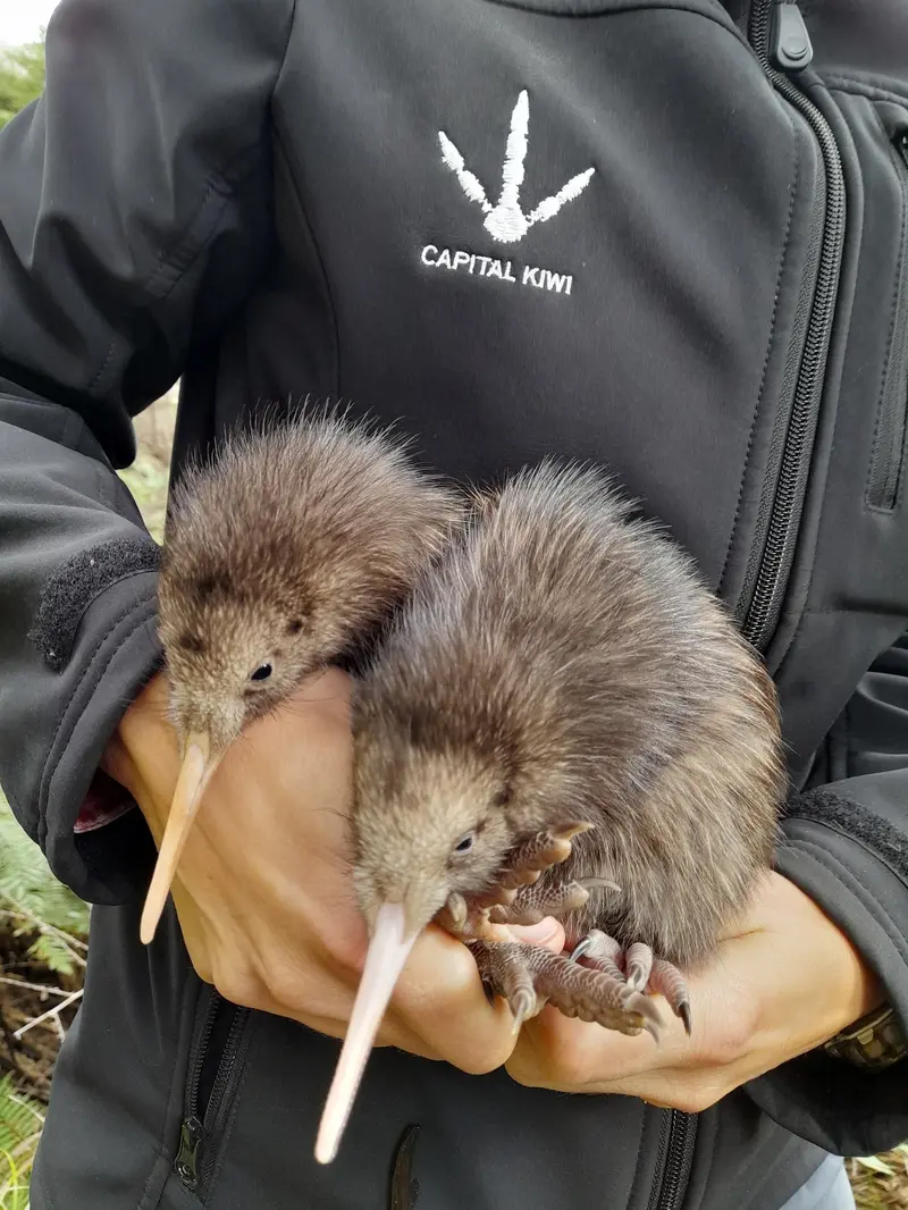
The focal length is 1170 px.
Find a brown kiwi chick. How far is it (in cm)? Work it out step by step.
Pixel: (558, 764)
Endpoints: (326, 1160), (606, 482)
Size in pixels = sqrt((606 - 326)**2 + (1160 - 482)**2) = 734 px
True size ~ 24.4 cm
Depth = focal length * true size / size in pixels = 1170 * 24.4 / 734 = 38.9 cm
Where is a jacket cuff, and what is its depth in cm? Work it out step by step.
Pixel: (84, 746)
Endpoints: (84, 898), (120, 581)
Size in pixels = sqrt((120 - 84)**2 + (898 - 581)**2) = 319 px
True size ~ 10.6 cm
Depth = focal length * true size / size in pixels = 1170 * 10.6 / 319 = 38.9 cm
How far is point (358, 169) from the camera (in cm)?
41.2
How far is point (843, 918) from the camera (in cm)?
41.0
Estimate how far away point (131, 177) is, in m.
0.411
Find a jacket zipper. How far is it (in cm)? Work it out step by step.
Pixel: (207, 1114)
Endpoints: (187, 1189), (227, 1002)
Size in pixels = sqrt((227 - 187)**2 + (1189 - 1002)**2) = 191 px
True size ~ 7.3 cm
Depth = focal length * true size / size in pixels = 1170 * 7.3 / 191 = 44.7 cm
